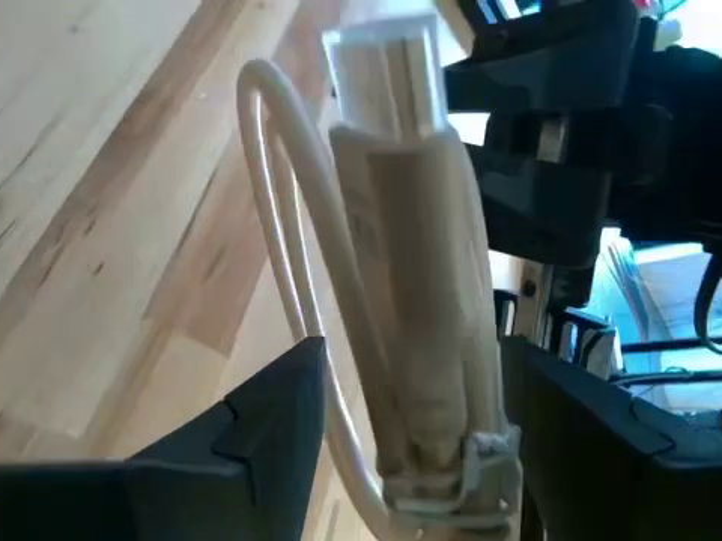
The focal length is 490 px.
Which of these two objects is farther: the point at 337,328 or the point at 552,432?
the point at 337,328

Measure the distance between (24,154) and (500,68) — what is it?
161 mm

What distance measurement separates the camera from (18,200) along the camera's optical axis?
16.8cm

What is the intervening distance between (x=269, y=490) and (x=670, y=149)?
0.497 feet

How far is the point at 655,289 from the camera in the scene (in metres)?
4.236

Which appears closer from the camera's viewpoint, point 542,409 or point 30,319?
point 542,409

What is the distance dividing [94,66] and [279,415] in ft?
0.622

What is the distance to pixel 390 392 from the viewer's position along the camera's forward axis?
0.088 metres

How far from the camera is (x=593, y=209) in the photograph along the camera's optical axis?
0.461 ft

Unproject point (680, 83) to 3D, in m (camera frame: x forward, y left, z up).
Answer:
(0.143, -0.096, 0.056)

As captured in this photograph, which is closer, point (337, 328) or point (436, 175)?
point (436, 175)

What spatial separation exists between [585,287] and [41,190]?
0.195 meters

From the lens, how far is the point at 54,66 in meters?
0.184

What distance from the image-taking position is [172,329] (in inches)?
7.96

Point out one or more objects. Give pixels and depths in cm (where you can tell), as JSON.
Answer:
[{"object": "cable strand", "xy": [297, 286]}, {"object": "cream plug", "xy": [409, 271], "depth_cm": 7.8}]

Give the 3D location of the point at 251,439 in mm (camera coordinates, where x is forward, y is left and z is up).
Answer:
(62, 14, -22)

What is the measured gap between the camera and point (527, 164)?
14.0 centimetres

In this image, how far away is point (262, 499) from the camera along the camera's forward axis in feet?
0.205
